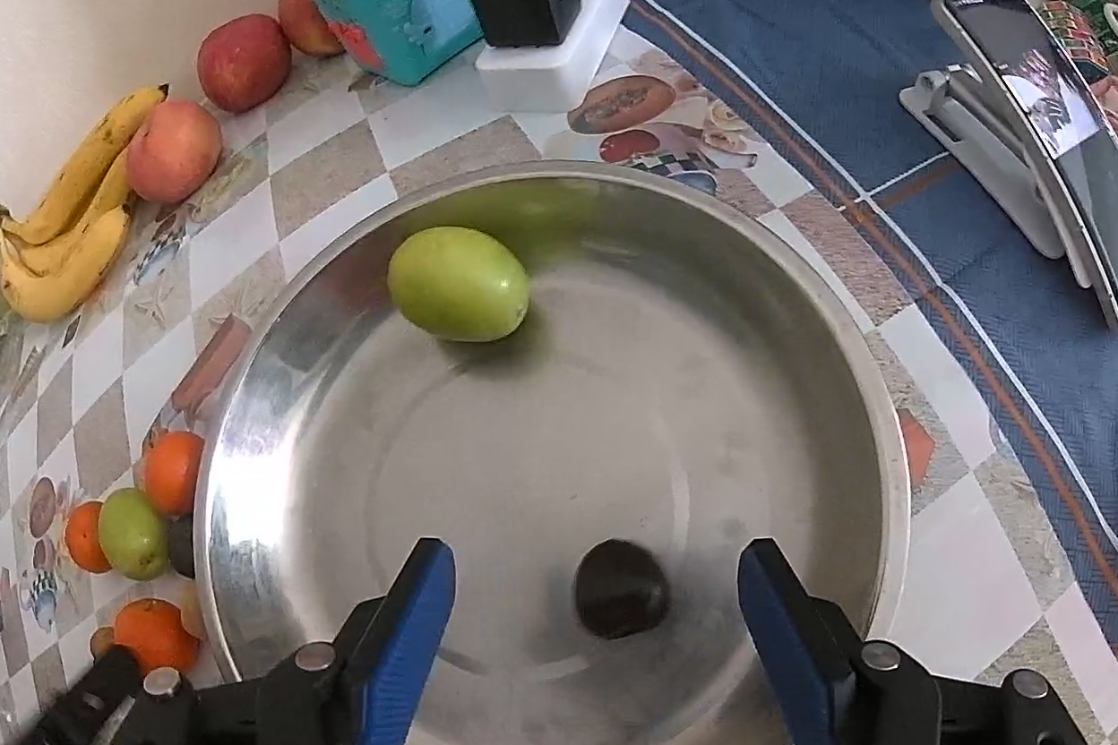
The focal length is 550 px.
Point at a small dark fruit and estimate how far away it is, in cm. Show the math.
Location: (621, 588)
Edges: (574, 601), (666, 573)
Apparent span = √((666 − 574)² + (601 − 573)²) = 96 px
Physical span ≈ 2.6 cm
Depth = focal length × physical span / apparent span = 550 × 2.6 / 96 = 14.9 cm
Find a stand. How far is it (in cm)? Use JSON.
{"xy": [1001, 172], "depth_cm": 18.1}
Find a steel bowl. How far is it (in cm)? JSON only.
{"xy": [881, 419], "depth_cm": 13.4}
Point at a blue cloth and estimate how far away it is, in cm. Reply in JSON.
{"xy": [820, 60], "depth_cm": 22.3}
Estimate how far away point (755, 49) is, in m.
0.230
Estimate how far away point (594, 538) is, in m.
0.170
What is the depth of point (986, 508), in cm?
14.8
